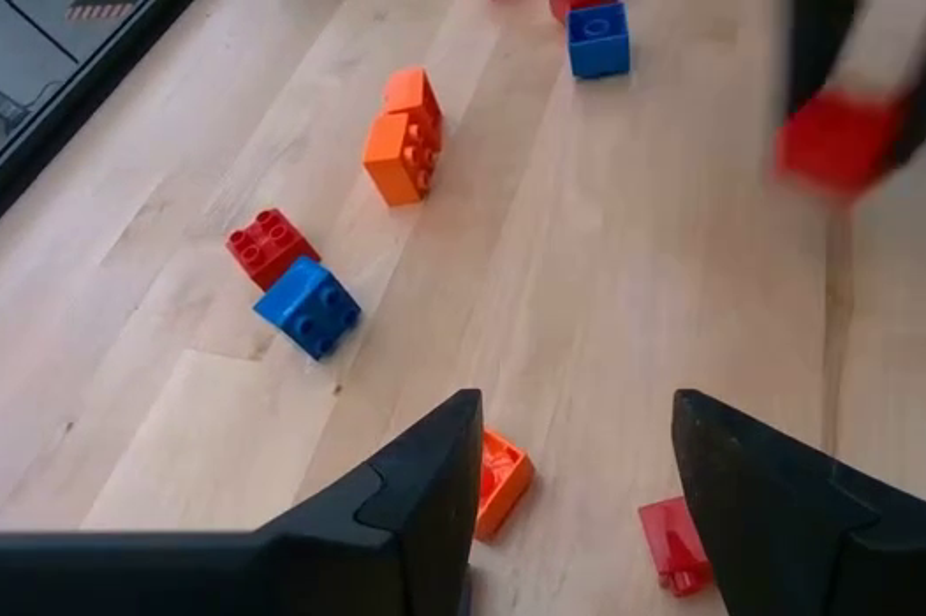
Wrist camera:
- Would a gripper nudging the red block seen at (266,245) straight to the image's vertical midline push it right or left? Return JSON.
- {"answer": "right"}
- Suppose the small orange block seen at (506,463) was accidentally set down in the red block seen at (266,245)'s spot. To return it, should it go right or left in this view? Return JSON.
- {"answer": "right"}
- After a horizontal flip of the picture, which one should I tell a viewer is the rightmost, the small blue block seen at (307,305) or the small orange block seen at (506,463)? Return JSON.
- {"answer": "the small blue block"}
